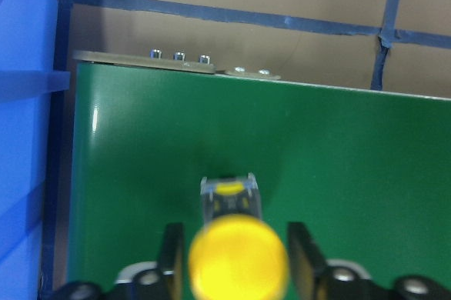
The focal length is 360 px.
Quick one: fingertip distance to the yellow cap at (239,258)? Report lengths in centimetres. About 1.3 cm.
